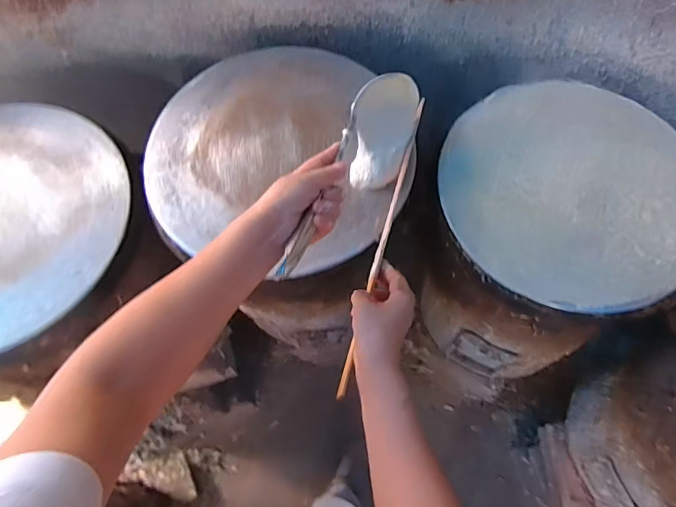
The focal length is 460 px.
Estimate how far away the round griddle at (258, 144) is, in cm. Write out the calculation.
Edges: (143, 184), (391, 184)
Real size ≈ 35.1 cm
Apparent size = 391 − 143 = 248 px
Distance = focal length × real size ÷ apparent size = 460 × 35.1 ÷ 248 = 65.1 cm
